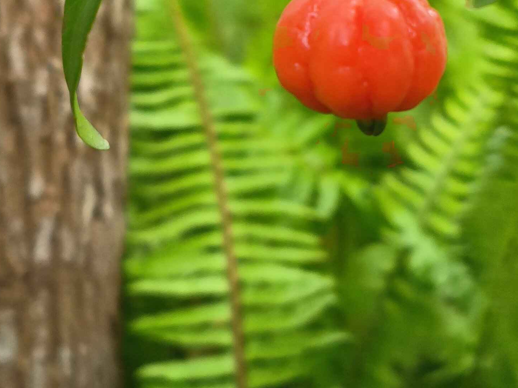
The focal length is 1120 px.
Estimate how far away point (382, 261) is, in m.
0.38
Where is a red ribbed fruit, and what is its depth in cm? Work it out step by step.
Pixel: (359, 49)
Endpoints: (273, 47), (445, 52)
Size in the image = √((445 - 273)² + (52 - 47)²) = 172 px
Real size ≈ 2.5 cm
Distance = focal length × real size / size in the image = 1120 × 2.5 / 172 = 16.3 cm
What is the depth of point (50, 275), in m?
0.33
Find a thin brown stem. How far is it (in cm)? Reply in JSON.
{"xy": [220, 195], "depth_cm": 36.3}
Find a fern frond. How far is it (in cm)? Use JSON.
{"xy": [220, 244], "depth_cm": 35.7}
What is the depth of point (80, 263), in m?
0.34
